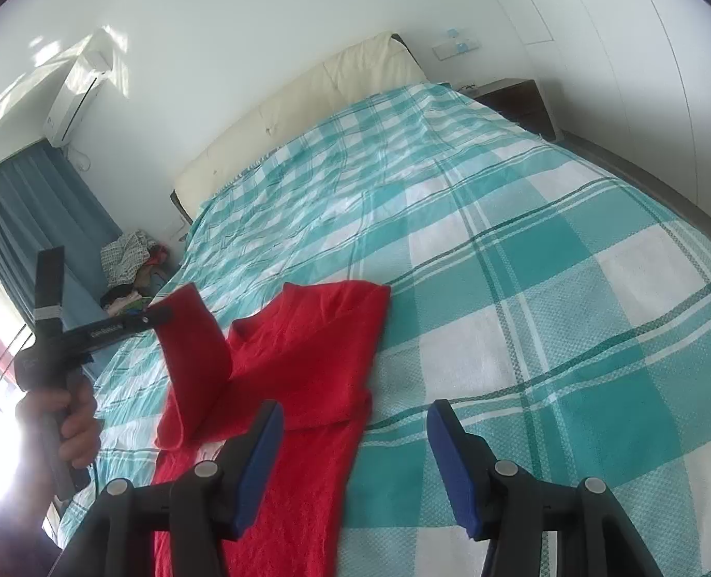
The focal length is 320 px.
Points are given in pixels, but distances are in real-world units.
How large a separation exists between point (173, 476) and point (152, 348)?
2.061ft

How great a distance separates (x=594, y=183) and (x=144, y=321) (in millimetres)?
450

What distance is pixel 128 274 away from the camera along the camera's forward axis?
196.5 cm

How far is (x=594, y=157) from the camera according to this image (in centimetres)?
113.0

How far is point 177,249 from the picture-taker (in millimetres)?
2234

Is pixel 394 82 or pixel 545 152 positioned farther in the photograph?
pixel 394 82

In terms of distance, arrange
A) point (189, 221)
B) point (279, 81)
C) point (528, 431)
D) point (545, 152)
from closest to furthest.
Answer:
point (528, 431)
point (545, 152)
point (279, 81)
point (189, 221)

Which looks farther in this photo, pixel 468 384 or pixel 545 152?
pixel 545 152

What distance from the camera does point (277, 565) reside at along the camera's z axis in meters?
0.163

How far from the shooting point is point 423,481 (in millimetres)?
180

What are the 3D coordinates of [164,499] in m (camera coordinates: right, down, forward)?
(-0.051, 0.054, 0.059)

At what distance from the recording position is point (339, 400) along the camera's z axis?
26.8cm

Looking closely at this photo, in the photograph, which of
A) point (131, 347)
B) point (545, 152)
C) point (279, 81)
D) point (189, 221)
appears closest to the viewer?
point (545, 152)

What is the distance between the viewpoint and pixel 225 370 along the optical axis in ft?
1.211

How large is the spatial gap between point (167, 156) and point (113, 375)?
156.3 cm

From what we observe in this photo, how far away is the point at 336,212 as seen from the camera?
71.1cm

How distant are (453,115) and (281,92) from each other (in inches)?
39.03

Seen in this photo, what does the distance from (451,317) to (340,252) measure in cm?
27.9

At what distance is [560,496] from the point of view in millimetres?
59

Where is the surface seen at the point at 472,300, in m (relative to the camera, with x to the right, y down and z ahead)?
(0.105, 0.009, 0.272)

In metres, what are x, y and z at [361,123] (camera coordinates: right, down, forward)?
(0.028, -0.736, 1.276)

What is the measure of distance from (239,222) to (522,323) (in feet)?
4.654

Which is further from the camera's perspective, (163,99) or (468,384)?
(163,99)
